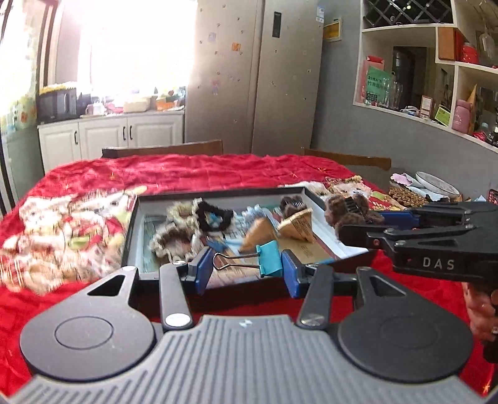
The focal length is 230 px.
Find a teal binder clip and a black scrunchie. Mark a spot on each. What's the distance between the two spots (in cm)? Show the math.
Teal binder clip: pixel (270, 261), depth ≈ 14.5 cm
Black scrunchie: pixel (204, 208), depth ≈ 33.9 cm
Offset in the image plane ≈ 8.1 cm
Depth offset = 33.9 − 14.5 = 19.4 cm
Distance = √(offset in the image plane² + depth offset²) = √(8.1² + 19.4²) = 21.0 cm
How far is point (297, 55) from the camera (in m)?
1.354
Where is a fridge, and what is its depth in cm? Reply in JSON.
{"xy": [253, 84], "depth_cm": 138.1}
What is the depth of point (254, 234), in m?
0.294
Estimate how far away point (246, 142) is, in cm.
153.8
